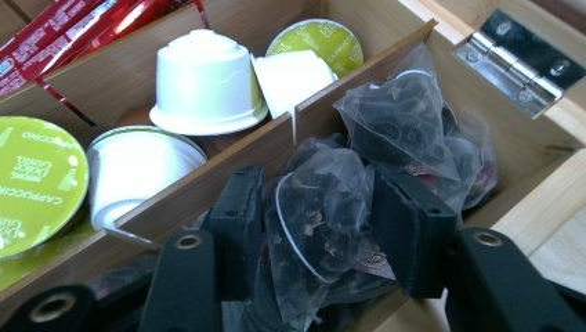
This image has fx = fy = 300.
Suppose a caption reads 'the cup appears on the right side of the lid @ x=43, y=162'. Is the caption correct?
Yes.
Compared with panning right, does panning the camera left carry more or less chance of the lid blocking the middle of the view?
More.
Suppose the gripper picks items starting from the bottom of the frame and working up. Which of the cup or the lid does it pick first?
The lid.
Once the picture is rotated 180 degrees, which would have the smaller top-origin y pixel value, the cup or the lid?
The lid.
